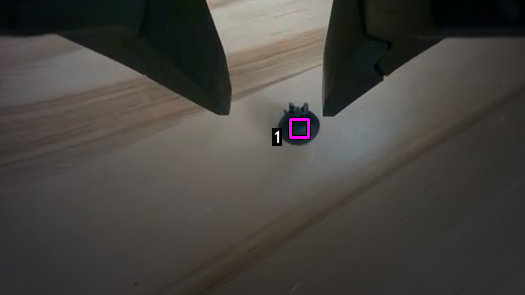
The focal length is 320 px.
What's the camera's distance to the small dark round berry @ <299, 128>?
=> It's 12.2 cm away.
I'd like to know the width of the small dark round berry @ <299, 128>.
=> That'd be about 1.6 cm.
